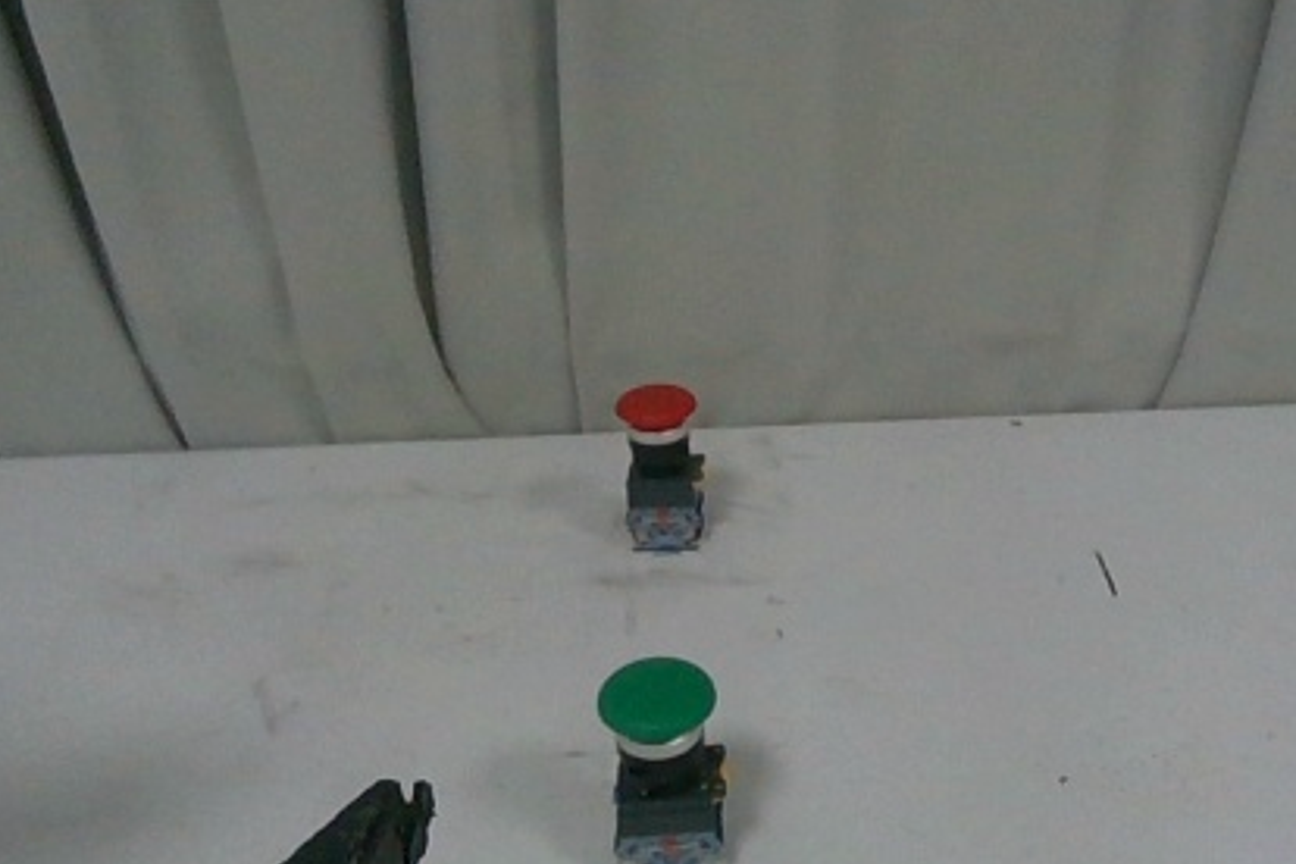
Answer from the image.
Would it be incorrect to say the green button located at column 655, row 702 sits farther from the lens than the red button located at column 662, row 405? yes
Which would a tape measure from the camera show a smaller reading for, the green button located at column 655, row 702 or the red button located at column 662, row 405? the green button
Which side of the photo, bottom or top, should a crop start from so that the green button located at column 655, row 702 disappears before the red button located at column 662, row 405? bottom
Sweeping your gaze down the frame from its upper edge, which would you notice first, the green button located at column 655, row 702 or the red button located at column 662, row 405? the red button
